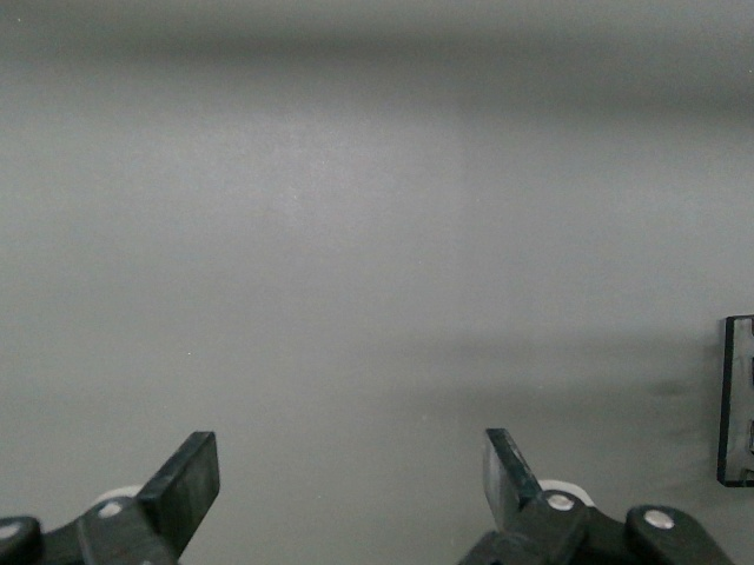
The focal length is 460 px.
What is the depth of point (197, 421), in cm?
61.9
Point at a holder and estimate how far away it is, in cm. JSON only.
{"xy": [736, 401], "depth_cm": 58.5}
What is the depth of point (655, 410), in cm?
59.7
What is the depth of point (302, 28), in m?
0.557
